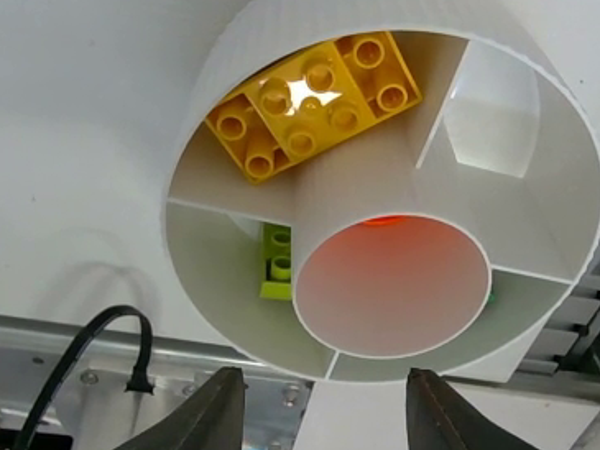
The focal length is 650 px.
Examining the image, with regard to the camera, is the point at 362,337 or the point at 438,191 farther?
the point at 362,337

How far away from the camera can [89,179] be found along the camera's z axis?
31.6 cm

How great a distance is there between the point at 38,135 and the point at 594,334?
0.348 meters

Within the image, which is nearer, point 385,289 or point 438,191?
point 438,191

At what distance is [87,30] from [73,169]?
0.069 meters

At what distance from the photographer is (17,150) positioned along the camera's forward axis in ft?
1.005

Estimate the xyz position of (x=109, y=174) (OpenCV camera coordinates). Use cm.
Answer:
(-9.0, -2.3, 31.4)

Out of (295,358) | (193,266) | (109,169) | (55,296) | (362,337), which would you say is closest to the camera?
(362,337)

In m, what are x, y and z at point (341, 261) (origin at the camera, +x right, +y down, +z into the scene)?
(0.015, 0.013, 0.226)

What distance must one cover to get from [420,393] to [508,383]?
0.320 m

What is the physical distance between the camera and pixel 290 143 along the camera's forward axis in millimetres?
211

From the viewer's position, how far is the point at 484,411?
0.416 meters

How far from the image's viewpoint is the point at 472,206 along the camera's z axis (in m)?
0.254

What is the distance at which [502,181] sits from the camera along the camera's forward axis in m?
0.274

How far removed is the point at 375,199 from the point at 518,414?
294 millimetres

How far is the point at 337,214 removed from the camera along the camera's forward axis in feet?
0.622

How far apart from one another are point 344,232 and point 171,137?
0.107m

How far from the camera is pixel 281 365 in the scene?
0.256 meters

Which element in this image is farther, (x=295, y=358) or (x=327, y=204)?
(x=295, y=358)

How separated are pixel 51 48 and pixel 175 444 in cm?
22.7

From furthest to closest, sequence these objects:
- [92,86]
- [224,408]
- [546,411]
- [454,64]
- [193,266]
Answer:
[546,411] > [92,86] > [193,266] > [454,64] > [224,408]

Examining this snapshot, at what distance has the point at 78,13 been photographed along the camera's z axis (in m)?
0.269

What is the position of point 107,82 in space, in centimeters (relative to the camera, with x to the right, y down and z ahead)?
(-8.2, -6.0, 28.6)
